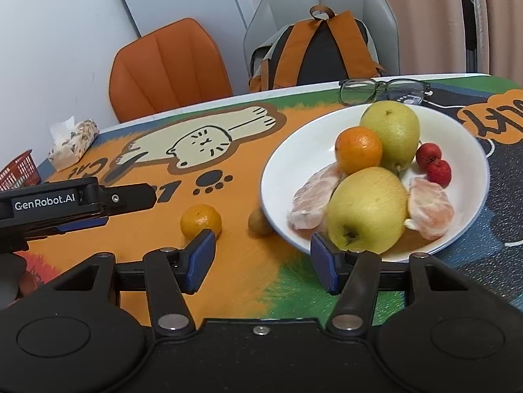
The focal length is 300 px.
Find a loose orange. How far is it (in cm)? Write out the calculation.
Location: (200, 220)
Endpoints: (179, 225), (221, 218)
Size in pixels = sqrt((221 - 179)**2 + (225 - 218)**2) = 43 px
True size ~ 4.2 cm
Depth = focal length * true size / size in pixels = 300 * 4.2 / 43 = 29.3 cm
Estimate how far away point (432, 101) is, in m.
0.354
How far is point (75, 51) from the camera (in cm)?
88.7
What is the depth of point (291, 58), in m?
0.717
